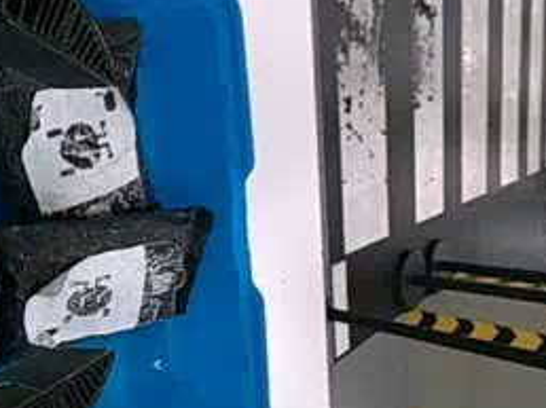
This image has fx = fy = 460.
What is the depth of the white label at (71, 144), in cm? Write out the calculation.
Real size ≈ 5.6 cm
Opposite edges: (24, 157), (135, 129)
Size in the image = √((135 - 24)² + (157 - 129)²) = 114 px
Distance = focal length × real size / size in the image = 460 × 5.6 / 114 = 22.6 cm
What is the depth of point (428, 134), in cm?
254.9
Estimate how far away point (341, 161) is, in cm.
189.2
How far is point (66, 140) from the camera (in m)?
0.221
